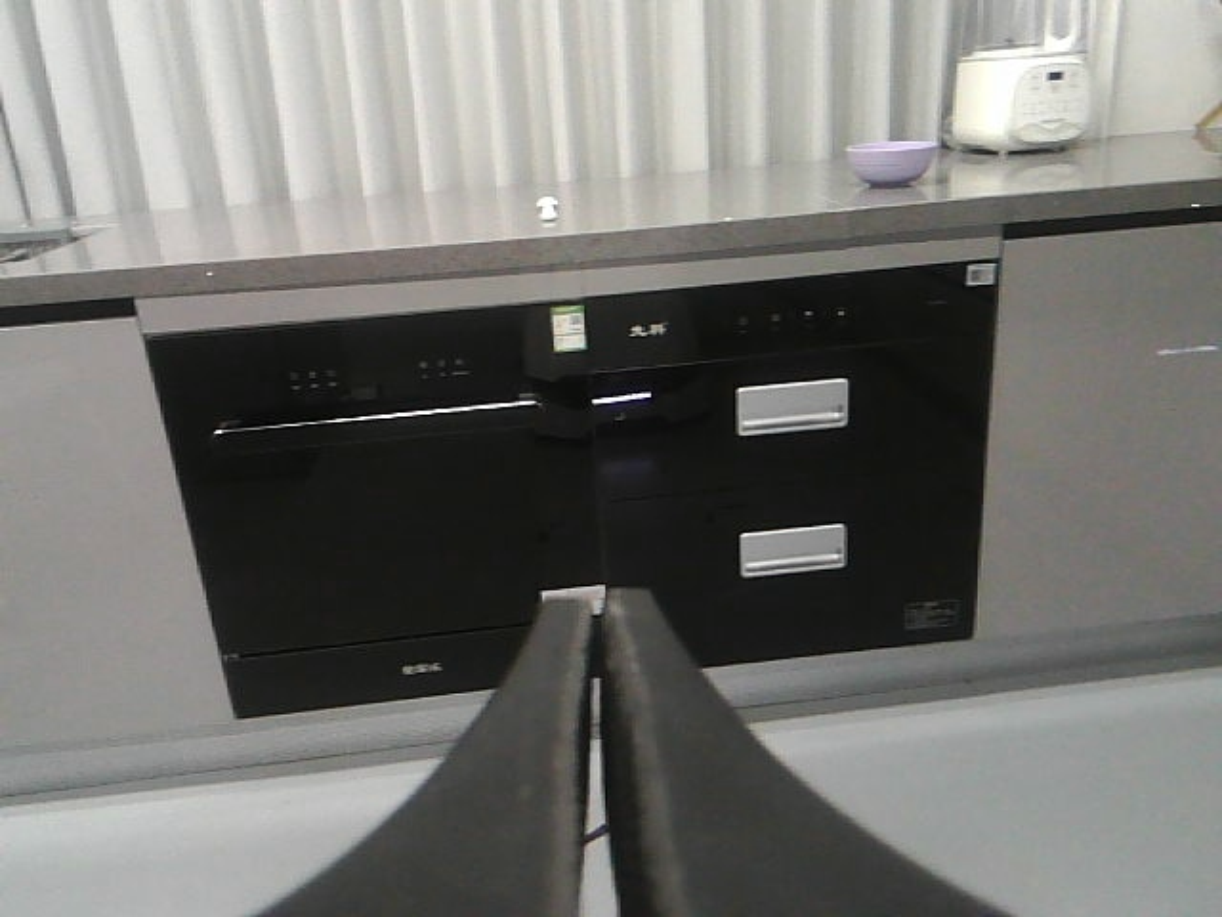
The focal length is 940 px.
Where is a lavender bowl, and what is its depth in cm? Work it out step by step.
Location: (892, 161)
Endpoints: (850, 165), (930, 165)
Size in pixels = 930 − 850 = 80 px
Physical size ≈ 11.4 cm
Depth = focal length × physical size ÷ size in pixels = 940 × 11.4 ÷ 80 = 133.9 cm
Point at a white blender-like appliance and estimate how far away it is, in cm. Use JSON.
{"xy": [1022, 79], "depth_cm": 164.6}
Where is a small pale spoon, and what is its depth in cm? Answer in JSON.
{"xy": [548, 203], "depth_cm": 146.9}
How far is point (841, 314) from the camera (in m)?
1.34
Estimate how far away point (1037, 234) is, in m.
1.32
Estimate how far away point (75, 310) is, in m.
1.23
